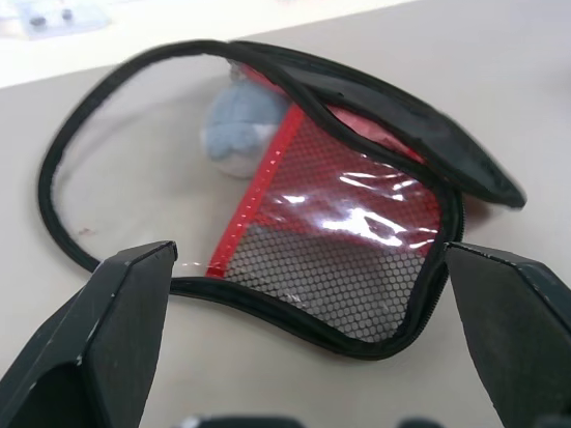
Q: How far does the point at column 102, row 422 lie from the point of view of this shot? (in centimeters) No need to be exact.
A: 6 cm
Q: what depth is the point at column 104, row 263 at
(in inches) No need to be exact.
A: 3 in
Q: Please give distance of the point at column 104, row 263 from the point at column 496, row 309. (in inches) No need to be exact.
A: 3 in
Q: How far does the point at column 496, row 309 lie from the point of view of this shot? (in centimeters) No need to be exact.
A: 8 cm
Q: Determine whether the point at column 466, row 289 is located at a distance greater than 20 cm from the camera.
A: no
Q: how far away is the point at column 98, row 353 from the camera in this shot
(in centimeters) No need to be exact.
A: 6 cm
